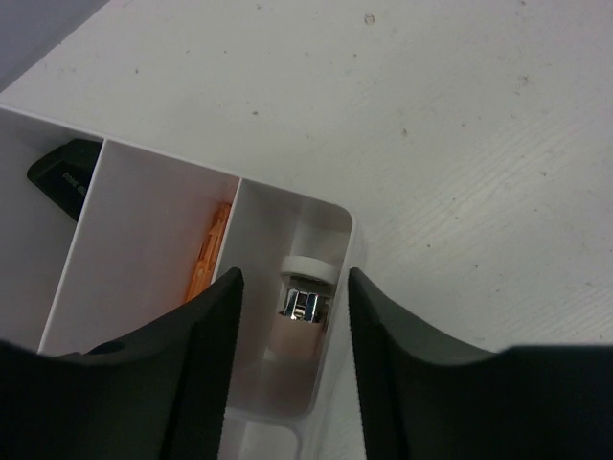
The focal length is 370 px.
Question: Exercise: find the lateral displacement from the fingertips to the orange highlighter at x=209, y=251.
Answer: About 54 mm to the left.

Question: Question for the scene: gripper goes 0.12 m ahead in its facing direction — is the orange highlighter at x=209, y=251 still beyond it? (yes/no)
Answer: no

